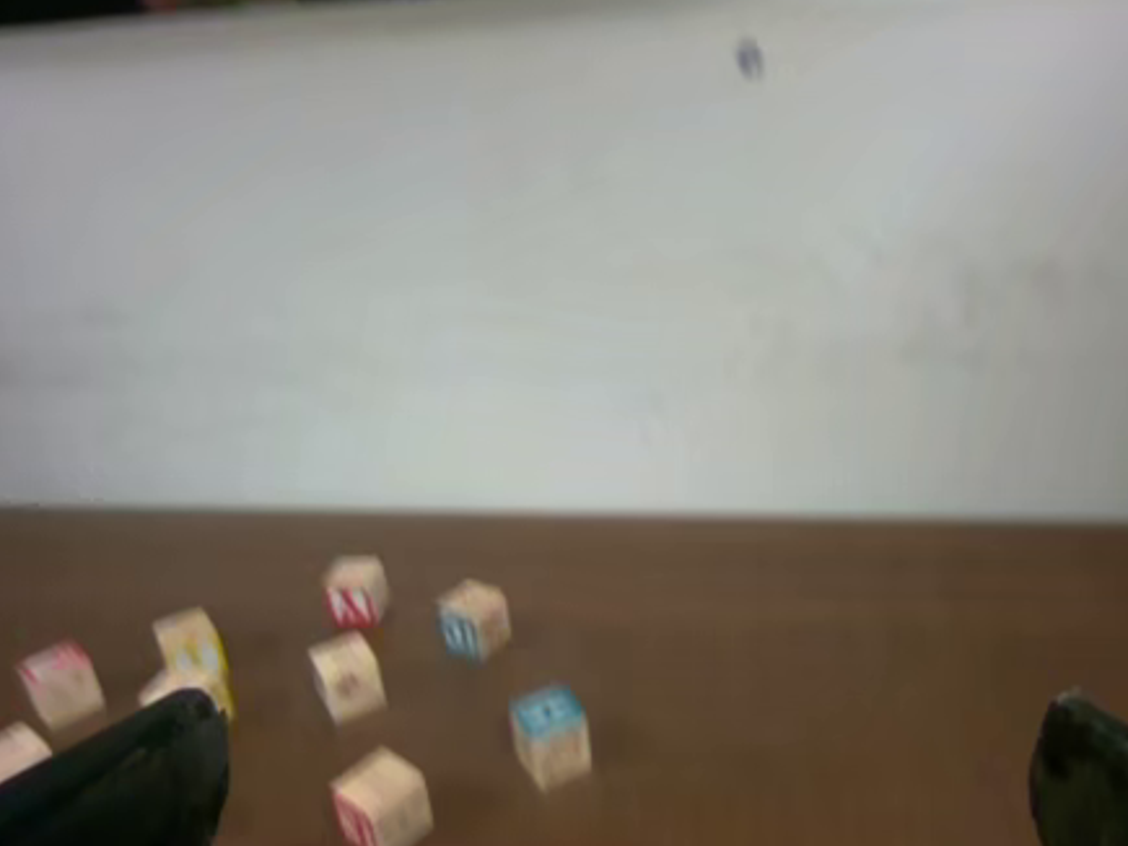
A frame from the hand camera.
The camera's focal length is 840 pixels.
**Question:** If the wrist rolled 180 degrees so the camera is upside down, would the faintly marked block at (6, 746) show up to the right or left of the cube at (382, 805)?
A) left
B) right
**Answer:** B) right

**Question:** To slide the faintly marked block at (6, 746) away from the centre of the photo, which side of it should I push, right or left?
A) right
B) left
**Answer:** A) right

